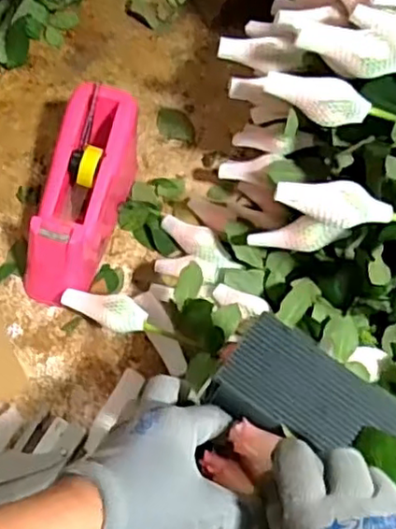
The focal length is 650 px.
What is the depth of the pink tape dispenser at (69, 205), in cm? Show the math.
Endpoints: (118, 88), (48, 305)
True size ≈ 22.6 cm
Size in pixels = sqrt((118 - 48)^2 + (305 - 88)^2) = 228 px
Distance from the camera = focal length * true size / size in pixels = 650 * 22.6 / 228 = 64.4 cm
